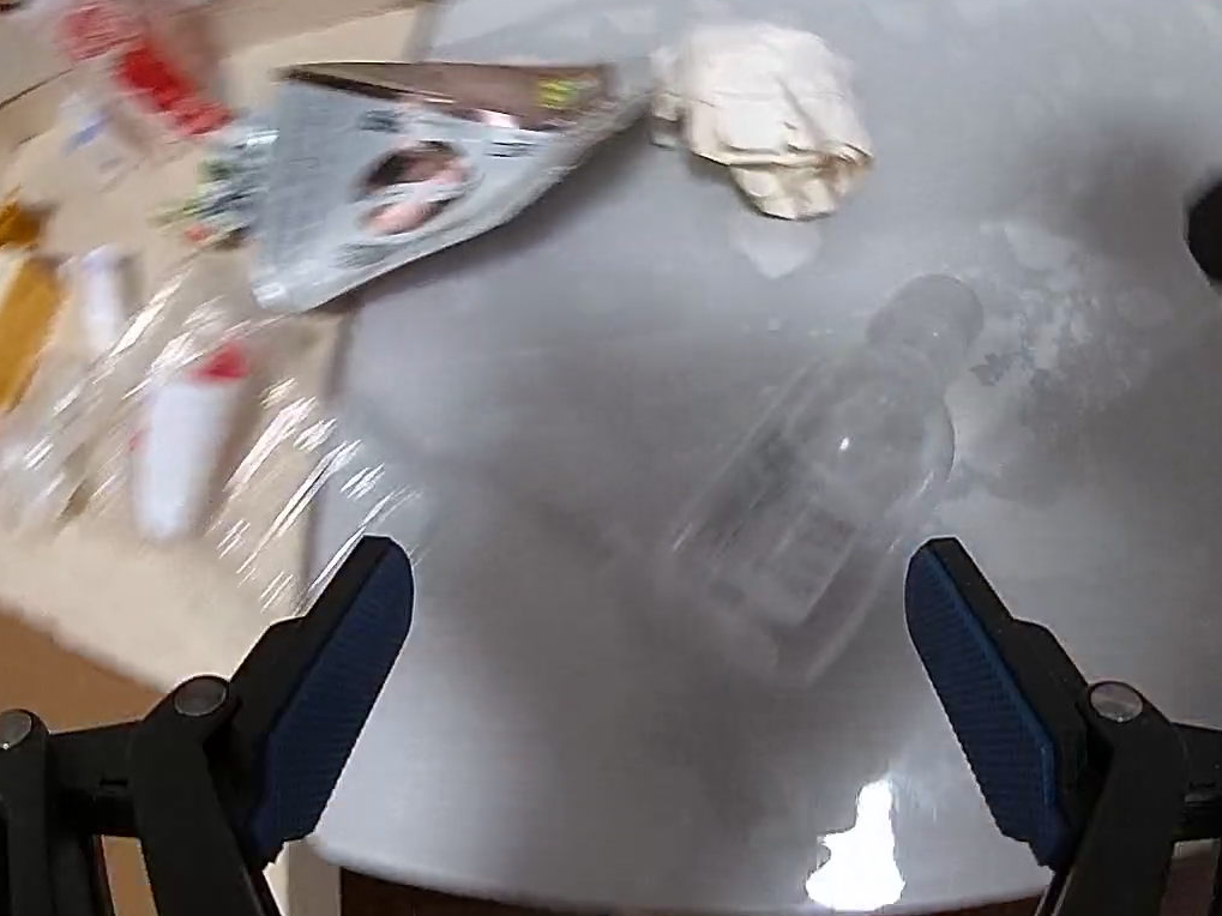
teleop here, will the bottle at x=776, y=556 fit between the pads at 100 millimetres open?
Answer: yes
Could you estimate how far the bottle at x=776, y=556 is from the camera, in mm? Roughly is fine.
Answer: It's about 222 millimetres away.
